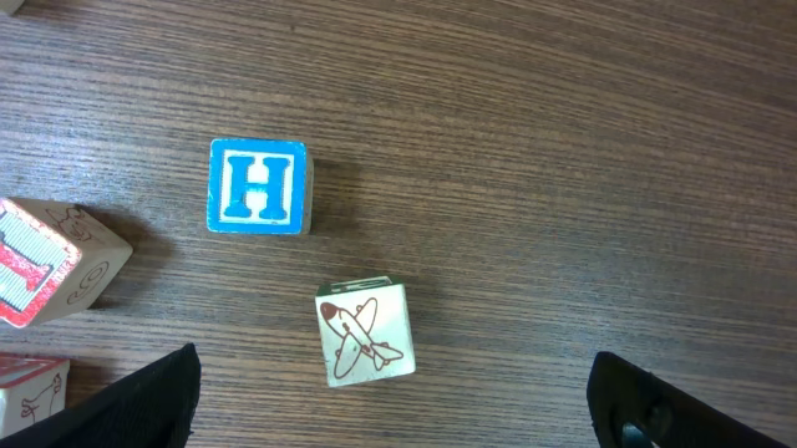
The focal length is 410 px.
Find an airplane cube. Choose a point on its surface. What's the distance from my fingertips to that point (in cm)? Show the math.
Where the fingertips would meet: pixel (393, 371), depth ≈ 9.5 cm
Airplane cube: pixel (361, 330), depth ≈ 13.3 cm
Ahead = object depth - fingertip depth = 13.3 - 9.5 = 3.8 cm
Right of the fingertips ≈ -1.1 cm
Down from the fingertips ≈ 0.1 cm
Total distance = sqrt(ahead^2 + right^2 + down^2) = sqrt(3.8^2 + (-1.1)^2 + 0.1^2) = 4.0 cm
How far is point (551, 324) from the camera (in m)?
0.173
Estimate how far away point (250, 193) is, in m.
0.128
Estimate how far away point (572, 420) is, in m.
0.173
